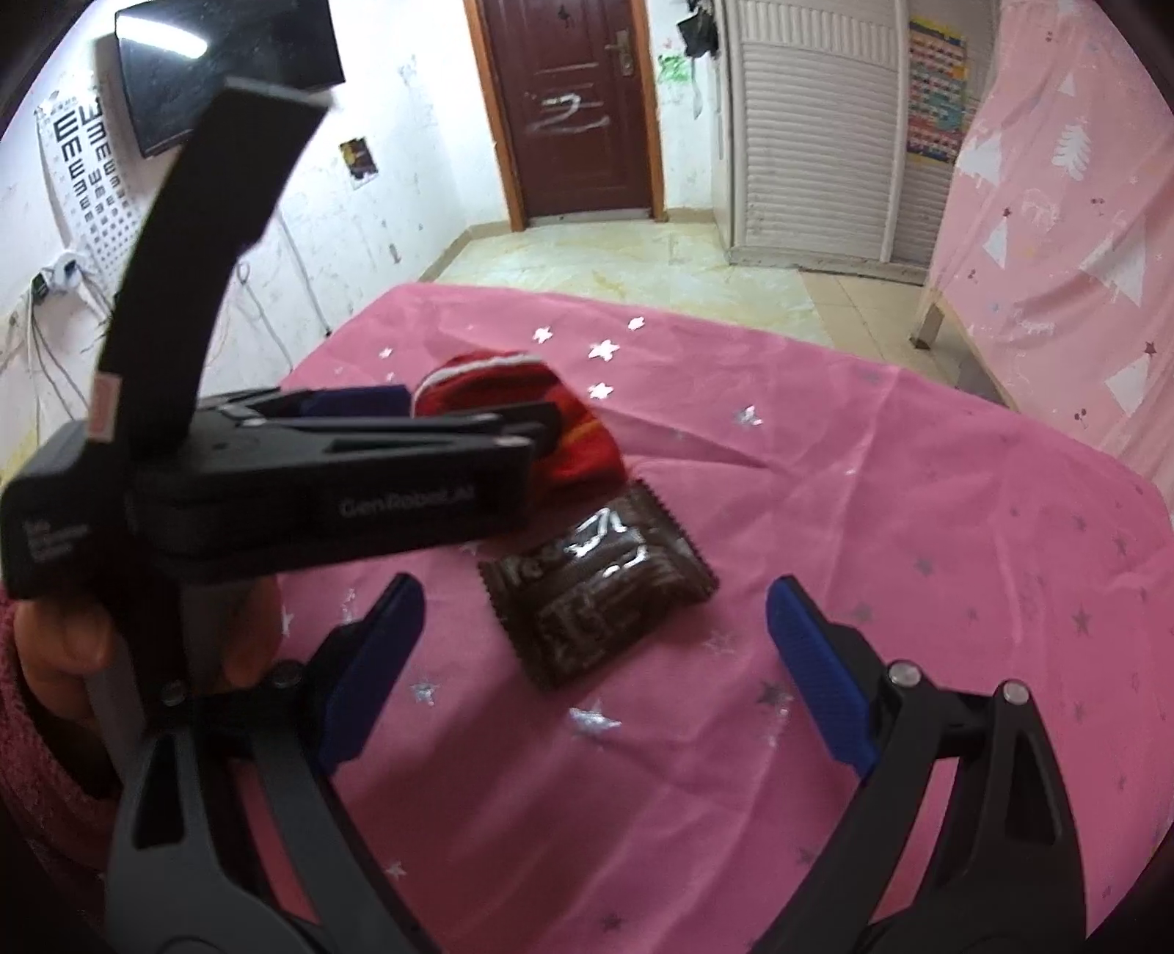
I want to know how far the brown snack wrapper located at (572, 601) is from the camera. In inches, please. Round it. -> 5 in
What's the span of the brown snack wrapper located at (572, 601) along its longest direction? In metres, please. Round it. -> 0.06 m
